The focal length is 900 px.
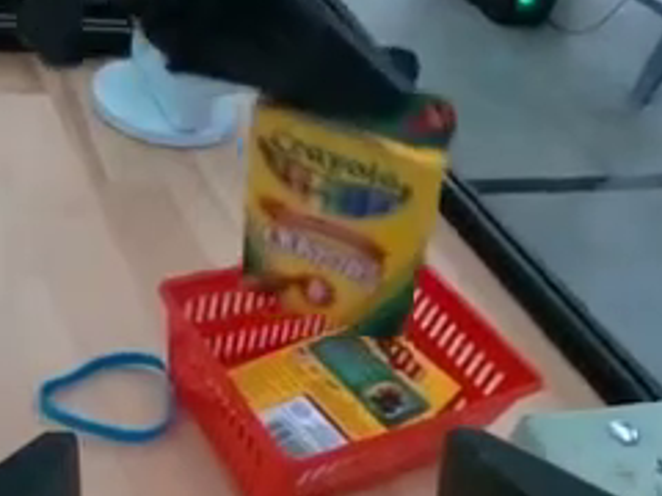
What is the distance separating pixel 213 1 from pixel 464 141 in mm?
2462

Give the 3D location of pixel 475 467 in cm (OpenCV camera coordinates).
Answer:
(1.5, 2.4, 9.9)

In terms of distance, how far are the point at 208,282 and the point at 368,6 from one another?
3.068m

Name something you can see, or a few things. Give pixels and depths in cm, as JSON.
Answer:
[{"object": "little red plastic basket", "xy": [315, 478], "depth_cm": 37.6}, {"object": "small yellow printed crayon box", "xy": [348, 208], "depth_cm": 32.4}]

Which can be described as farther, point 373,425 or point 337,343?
point 337,343

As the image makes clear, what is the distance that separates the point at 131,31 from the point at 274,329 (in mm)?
328

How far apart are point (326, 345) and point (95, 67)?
0.313 m

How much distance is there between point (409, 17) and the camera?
338.2 centimetres

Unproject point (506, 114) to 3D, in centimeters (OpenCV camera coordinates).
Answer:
(52.6, -40.8, 294.1)

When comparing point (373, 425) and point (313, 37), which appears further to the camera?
point (373, 425)

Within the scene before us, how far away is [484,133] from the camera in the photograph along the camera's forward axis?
2788 millimetres

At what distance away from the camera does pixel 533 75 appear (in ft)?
10.680

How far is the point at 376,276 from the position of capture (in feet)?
1.102

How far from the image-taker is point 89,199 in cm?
53.0

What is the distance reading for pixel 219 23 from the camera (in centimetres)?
30.7

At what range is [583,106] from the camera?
124.95 inches

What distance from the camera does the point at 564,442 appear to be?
25.5 cm

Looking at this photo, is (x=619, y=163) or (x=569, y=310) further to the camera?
(x=619, y=163)
